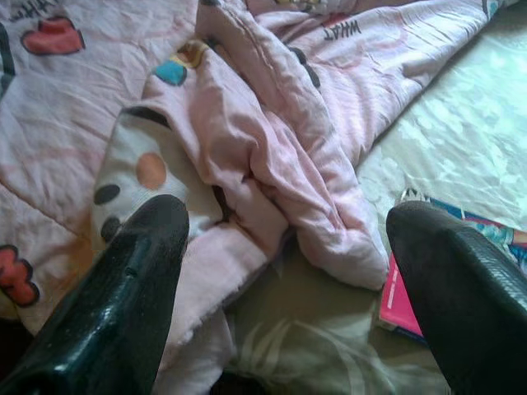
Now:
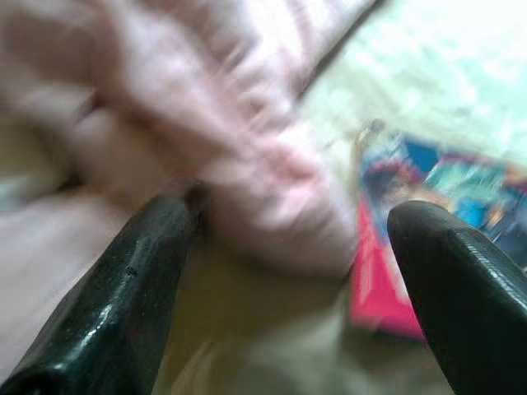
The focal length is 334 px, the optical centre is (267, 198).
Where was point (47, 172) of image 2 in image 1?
[216, 210]
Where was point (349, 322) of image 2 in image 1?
[376, 322]
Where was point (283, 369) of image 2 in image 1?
[330, 345]
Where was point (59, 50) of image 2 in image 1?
[234, 151]
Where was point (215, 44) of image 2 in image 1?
[307, 135]
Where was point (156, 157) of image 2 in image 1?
[273, 208]
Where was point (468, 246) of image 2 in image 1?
on the gripper
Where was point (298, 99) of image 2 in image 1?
[357, 164]
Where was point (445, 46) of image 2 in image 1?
[484, 123]
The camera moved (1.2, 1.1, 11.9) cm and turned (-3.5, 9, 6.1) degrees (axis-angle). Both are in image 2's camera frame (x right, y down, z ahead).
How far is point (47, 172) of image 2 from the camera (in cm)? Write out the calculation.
Same point in image 1: (216, 210)
Lens distortion: small
Corrected for the turn = (216, 210) rotated by (3.5, -9, -6.1) degrees = (161, 198)
Parallax in x = 161 - 47 = 114 px
Pixels from centre = 161 - 267 = -106 px
Depth = (focal length * move right - pixels from centre * move ahead) / parallax = (334 * 1.2 - (-106) * 11.9) / 114 = (400.8 - (-1261.4)) / 114 = 1662.2 / 114 = 14.6 cm
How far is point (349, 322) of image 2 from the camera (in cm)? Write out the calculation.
Same point in image 1: (376, 322)
Lens distortion: small
Corrected for the turn = (376, 322) rotated by (3.5, -9, -6.1) degrees = (330, 286)
Parallax in y = 286 - 322 = -36 px
Pixels from centre = 286 - 198 = 88 px
Depth = (focal length * move down - pixels from centre * move ahead) / parallax = (334 * 1.1 - 88 * 11.9) / (-36) = (367.4 - 1047.2) / (-36) = -679.8 / (-36) = 18.9 cm
